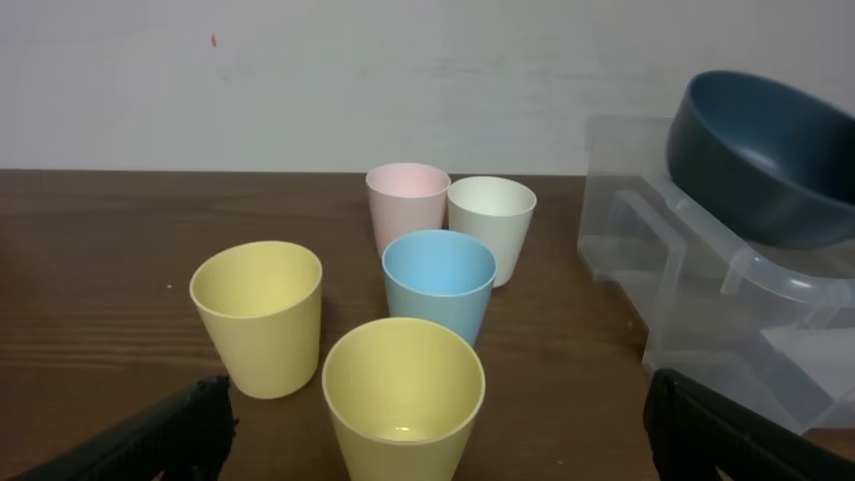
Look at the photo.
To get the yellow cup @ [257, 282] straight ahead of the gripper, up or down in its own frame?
down
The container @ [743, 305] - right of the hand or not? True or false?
true
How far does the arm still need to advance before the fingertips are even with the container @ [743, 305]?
127 mm
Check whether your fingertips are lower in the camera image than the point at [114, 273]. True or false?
true
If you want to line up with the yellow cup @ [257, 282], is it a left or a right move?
left
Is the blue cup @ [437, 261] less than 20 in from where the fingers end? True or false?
true
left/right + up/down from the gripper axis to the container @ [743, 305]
right by 172 mm, then down by 63 mm
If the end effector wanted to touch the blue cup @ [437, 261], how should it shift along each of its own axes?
right by 5 mm, then down by 82 mm, then forward by 211 mm
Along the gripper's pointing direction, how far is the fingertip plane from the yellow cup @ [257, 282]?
180 mm
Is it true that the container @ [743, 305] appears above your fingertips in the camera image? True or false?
true
